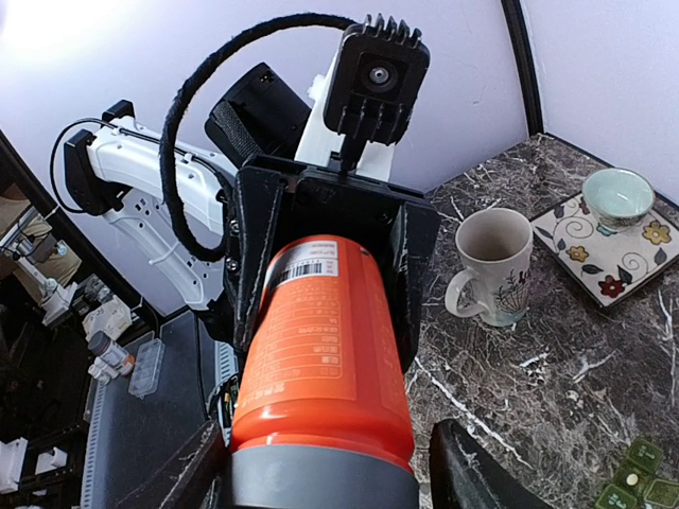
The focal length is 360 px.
Left of the end effector or right of it, where's the white patterned mug? Answer: right
How much more must the gripper move forward for its fingers to be level with the white patterned mug, in centimeters? Digits only. Answer: 32.8
